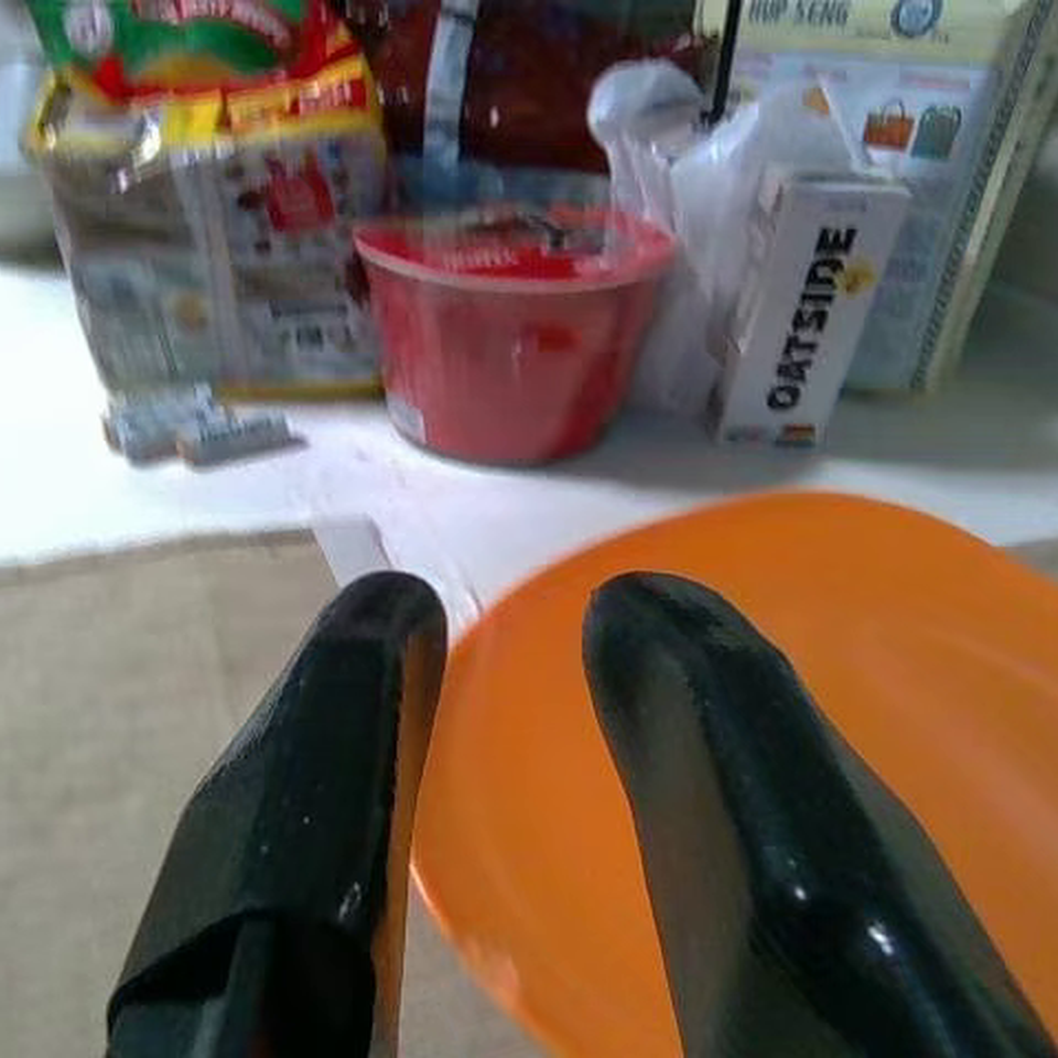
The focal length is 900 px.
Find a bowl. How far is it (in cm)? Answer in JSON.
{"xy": [512, 314], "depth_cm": 33.1}
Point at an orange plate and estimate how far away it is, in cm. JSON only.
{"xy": [992, 695], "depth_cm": 26.4}
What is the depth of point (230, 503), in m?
0.346
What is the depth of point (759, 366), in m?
0.369
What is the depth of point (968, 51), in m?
0.351
